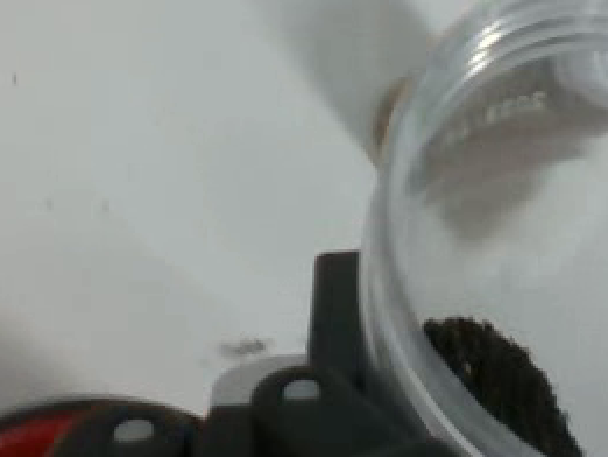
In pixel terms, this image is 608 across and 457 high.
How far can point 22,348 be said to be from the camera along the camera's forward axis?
430 millimetres

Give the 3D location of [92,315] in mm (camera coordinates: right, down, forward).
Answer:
(-66, 27, 443)

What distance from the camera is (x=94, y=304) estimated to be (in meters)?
0.445

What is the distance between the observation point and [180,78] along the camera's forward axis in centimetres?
48.8

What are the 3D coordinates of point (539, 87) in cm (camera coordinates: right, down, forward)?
(3.3, -2.0, 19.7)

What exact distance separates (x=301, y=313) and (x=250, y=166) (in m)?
0.054

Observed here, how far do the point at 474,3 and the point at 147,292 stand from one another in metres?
0.199

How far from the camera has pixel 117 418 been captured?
0.142 m

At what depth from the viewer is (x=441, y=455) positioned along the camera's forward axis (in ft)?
0.400

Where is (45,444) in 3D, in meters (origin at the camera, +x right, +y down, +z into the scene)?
(-0.065, 0.054, 0.365)

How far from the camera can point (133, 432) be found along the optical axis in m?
0.140

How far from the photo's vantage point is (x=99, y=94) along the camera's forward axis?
1.544ft

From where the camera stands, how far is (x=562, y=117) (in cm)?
19.9

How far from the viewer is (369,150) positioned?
20.36 inches

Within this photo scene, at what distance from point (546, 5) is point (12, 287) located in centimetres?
27.6
